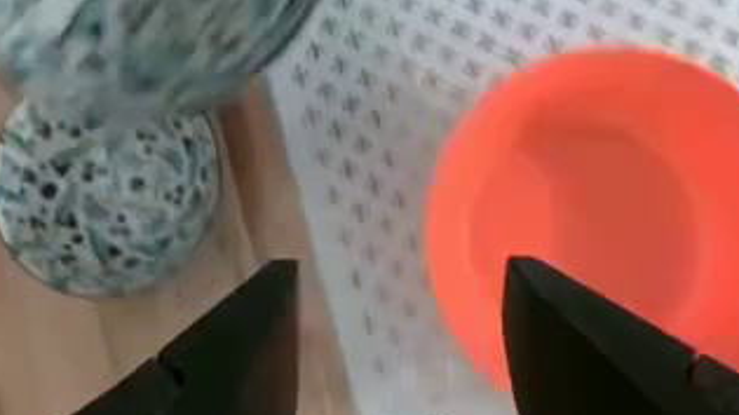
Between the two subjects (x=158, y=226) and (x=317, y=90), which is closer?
(x=317, y=90)

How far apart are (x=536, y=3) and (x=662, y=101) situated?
0.065 meters

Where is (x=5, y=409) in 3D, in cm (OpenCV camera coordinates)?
(-20.7, 11.5, 43.2)

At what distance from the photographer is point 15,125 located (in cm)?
38.6

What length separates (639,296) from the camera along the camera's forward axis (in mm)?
277

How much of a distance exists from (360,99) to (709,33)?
13.4 centimetres

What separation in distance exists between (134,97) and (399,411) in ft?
0.482

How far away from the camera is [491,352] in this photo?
0.837ft

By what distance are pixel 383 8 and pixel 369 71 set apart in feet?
0.084

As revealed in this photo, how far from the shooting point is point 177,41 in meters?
0.258

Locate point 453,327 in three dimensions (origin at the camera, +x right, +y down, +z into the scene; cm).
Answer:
(2.7, 3.8, 24.8)

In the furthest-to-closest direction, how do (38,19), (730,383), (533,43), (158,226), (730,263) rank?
1. (158,226)
2. (533,43)
3. (730,263)
4. (38,19)
5. (730,383)

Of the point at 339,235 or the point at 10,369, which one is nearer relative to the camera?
the point at 339,235

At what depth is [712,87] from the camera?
0.796 ft

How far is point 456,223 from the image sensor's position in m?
0.265

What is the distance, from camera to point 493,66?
290 millimetres

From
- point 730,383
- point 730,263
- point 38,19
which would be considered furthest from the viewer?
point 730,263

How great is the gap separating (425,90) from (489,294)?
0.080m

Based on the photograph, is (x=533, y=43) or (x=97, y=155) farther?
(x=97, y=155)

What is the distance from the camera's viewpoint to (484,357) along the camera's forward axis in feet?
0.829

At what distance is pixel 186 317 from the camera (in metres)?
0.430

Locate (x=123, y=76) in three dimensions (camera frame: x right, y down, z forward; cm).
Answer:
(-8.4, -4.5, 25.5)
